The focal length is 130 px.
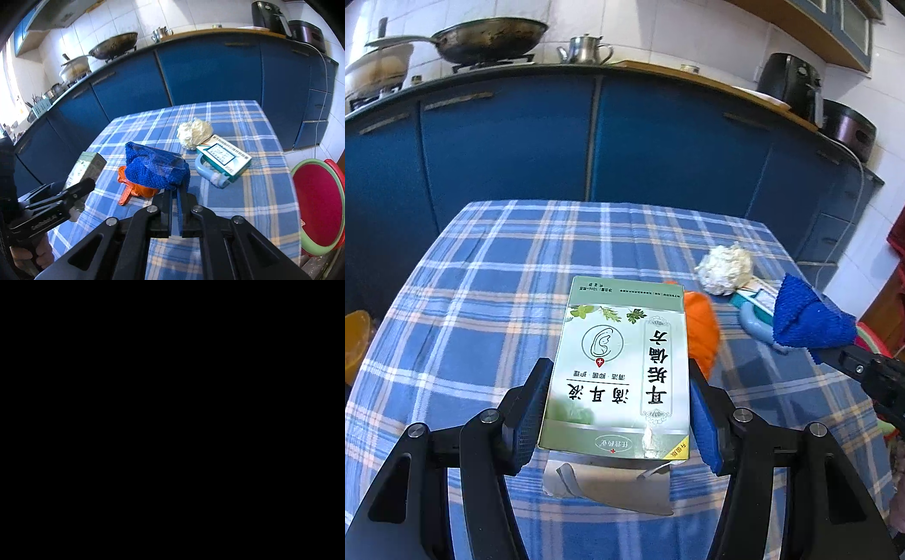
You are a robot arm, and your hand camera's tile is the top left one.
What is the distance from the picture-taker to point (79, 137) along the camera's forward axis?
79.2 cm

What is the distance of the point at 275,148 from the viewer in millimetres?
196

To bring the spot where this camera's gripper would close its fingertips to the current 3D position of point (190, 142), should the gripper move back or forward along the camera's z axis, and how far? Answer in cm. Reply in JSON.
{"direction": "forward", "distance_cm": 10.3}

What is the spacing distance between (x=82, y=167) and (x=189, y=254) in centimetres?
18.3

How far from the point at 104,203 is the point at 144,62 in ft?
1.79

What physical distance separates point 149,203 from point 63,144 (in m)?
0.99

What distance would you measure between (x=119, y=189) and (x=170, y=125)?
0.675 ft

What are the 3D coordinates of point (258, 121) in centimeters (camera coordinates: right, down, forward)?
(20.3, -6.7, 26.3)

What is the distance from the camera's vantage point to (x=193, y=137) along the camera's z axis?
0.23m

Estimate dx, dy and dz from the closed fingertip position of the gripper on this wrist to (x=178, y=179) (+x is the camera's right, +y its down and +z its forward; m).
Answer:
(0.004, -0.012, -0.026)

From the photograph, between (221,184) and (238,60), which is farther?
(238,60)

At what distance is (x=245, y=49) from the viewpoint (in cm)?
37.4

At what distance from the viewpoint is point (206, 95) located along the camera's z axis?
0.56 m

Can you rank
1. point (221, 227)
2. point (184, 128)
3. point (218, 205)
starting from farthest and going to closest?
point (184, 128), point (218, 205), point (221, 227)

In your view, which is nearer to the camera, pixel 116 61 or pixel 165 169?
pixel 165 169

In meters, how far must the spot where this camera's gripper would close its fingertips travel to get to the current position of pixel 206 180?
0.09

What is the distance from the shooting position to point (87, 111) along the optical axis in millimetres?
645

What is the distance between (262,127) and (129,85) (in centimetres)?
56.3

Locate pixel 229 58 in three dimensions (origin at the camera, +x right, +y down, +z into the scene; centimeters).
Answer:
(23.5, -38.0, 42.0)

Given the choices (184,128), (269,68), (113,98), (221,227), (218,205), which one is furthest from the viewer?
(113,98)

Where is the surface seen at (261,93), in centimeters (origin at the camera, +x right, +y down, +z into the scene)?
(43.1, -27.5, 49.9)

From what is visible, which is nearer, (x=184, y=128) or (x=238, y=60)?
(x=184, y=128)

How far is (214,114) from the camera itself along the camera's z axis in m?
0.33

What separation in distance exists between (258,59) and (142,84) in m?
0.55

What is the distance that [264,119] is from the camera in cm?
26.1

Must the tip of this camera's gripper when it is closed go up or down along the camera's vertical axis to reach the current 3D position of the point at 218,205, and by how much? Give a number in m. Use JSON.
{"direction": "down", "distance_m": 0.042}

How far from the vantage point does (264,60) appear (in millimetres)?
383
